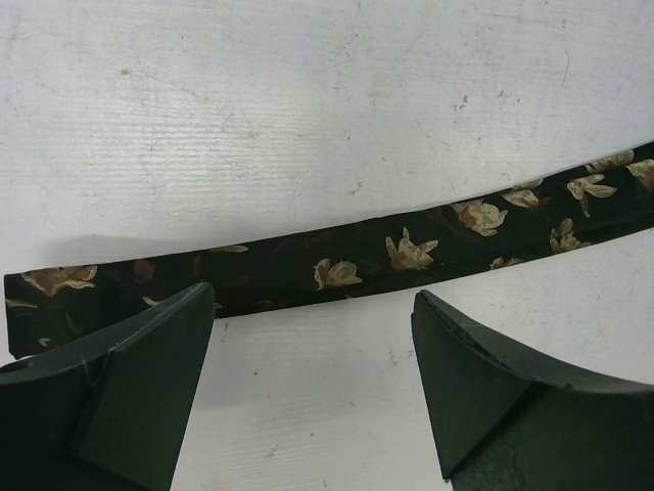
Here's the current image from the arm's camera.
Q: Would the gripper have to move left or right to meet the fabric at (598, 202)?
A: right
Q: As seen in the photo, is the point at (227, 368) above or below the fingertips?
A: below
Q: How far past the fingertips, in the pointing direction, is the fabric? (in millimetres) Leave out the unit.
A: 99
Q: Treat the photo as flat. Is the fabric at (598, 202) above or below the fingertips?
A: above
